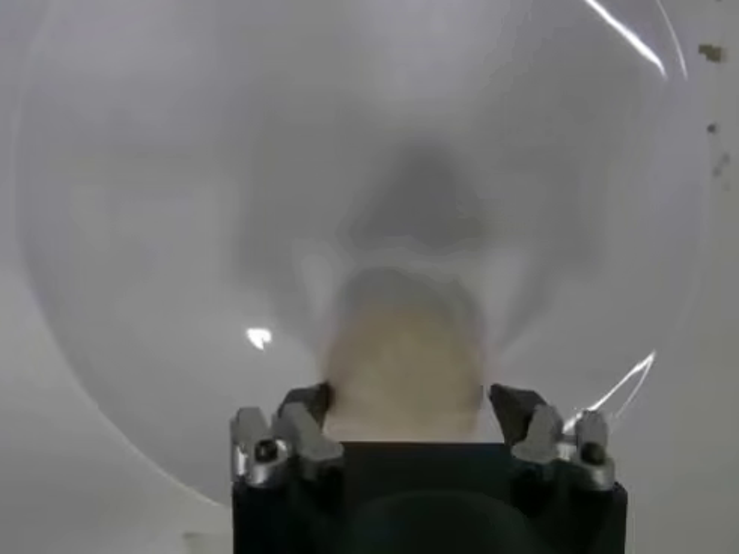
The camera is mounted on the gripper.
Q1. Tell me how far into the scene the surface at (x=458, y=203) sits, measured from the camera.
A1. approximately 24.5 cm

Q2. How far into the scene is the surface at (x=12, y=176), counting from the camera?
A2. approximately 23.5 cm

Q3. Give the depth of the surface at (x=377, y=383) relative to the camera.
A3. approximately 25.8 cm

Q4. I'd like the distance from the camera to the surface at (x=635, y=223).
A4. approximately 24.9 cm

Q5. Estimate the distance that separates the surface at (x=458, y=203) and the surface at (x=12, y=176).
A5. approximately 21.1 cm

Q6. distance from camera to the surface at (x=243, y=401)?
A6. approximately 24.5 cm

